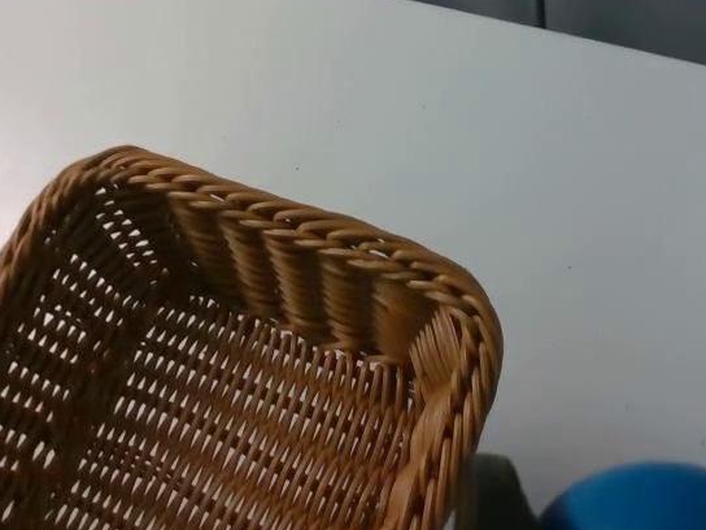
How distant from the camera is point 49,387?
0.346 metres

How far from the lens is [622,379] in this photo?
390 millimetres

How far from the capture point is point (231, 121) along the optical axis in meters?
0.519

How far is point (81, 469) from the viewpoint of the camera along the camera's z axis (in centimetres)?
35.5

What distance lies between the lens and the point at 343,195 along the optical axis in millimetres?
474

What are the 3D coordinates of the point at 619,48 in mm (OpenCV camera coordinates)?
(154, -125, 468)

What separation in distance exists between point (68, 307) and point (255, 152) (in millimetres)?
191

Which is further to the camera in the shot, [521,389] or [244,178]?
[244,178]

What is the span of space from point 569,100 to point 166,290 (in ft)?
0.824

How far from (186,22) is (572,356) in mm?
355

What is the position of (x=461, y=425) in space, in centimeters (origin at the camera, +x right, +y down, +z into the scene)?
(3.4, 5.0, 24.7)

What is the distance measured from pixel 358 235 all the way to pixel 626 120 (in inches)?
9.00

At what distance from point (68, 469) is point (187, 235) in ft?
0.386

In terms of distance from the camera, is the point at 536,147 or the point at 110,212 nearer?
the point at 110,212

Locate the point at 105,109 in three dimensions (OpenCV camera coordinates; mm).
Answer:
(-169, -106, 550)

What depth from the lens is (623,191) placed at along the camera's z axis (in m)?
0.430

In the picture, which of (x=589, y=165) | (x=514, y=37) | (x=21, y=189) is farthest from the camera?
(x=21, y=189)

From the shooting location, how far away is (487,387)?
252 mm

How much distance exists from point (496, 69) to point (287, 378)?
237 millimetres

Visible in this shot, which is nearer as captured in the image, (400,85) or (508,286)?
(508,286)

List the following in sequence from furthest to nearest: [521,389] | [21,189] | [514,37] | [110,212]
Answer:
1. [21,189]
2. [514,37]
3. [521,389]
4. [110,212]

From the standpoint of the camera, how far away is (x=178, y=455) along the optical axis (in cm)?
36.1

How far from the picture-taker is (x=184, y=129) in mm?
526
